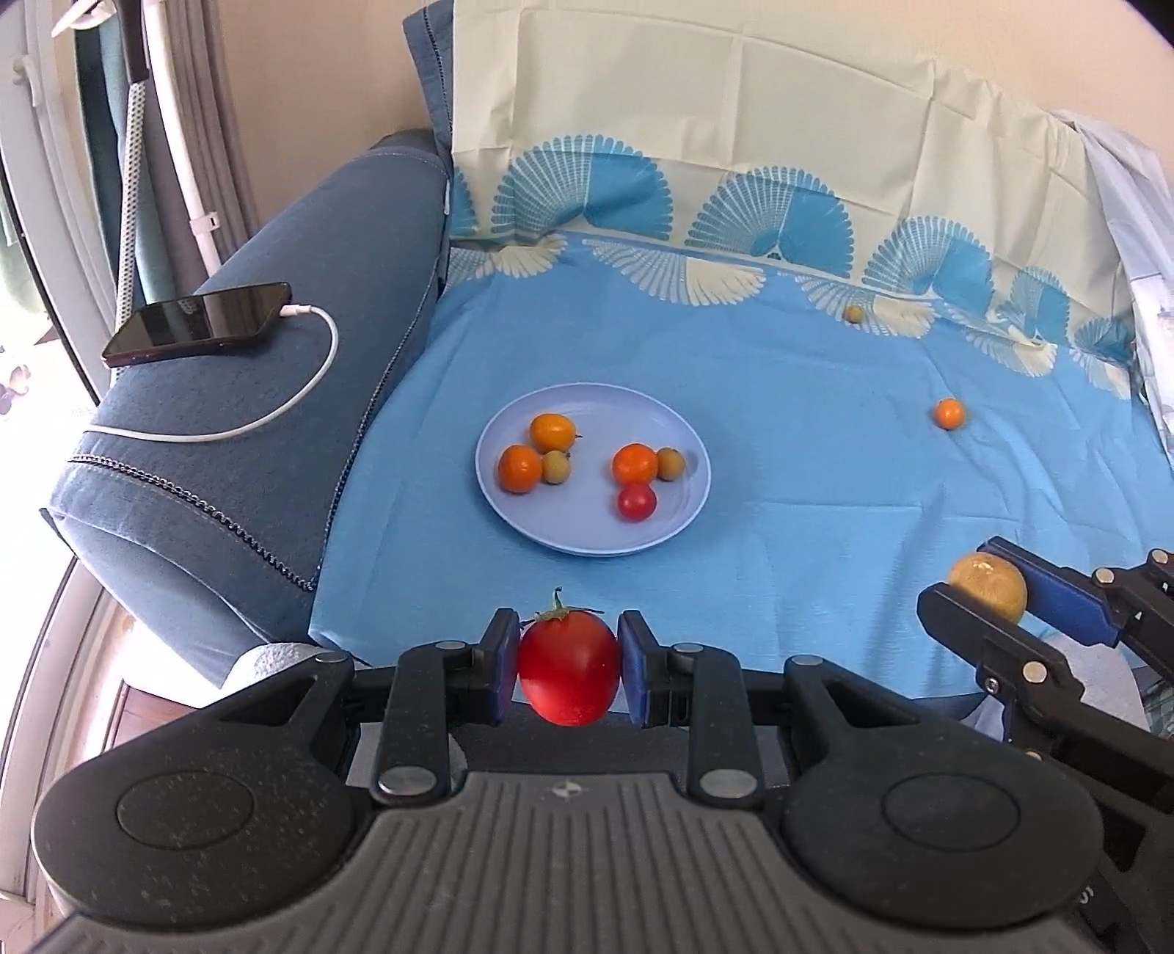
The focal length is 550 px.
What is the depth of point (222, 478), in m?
0.265
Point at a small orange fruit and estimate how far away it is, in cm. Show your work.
Pixel: (519, 468)
Edges: (519, 445), (519, 493)
Apparent size = 493 - 445 = 48 px
Physical size: about 3.7 cm
Depth = focal length * physical size / apparent size = 550 * 3.7 / 48 = 42.4 cm
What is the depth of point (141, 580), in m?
0.246
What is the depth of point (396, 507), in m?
0.399
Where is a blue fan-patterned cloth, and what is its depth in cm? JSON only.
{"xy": [841, 501], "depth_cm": 44.6}
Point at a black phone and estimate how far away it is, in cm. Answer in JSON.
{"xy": [213, 323], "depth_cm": 31.0}
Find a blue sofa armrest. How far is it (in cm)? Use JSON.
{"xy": [205, 538], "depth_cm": 24.6}
